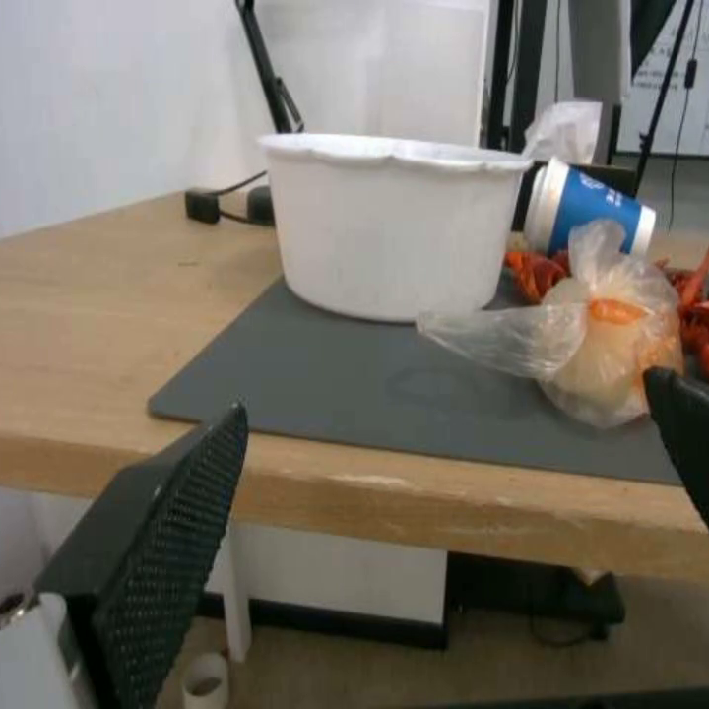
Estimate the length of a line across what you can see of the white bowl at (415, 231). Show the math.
Physical size ≈ 17.8 cm
Opposite edges: (275, 219), (505, 240)
Apparent size = √((505 - 275)² + (240 - 219)²) = 231 px
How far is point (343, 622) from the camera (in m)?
1.103
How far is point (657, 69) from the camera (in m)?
2.271
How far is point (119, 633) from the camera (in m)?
0.068
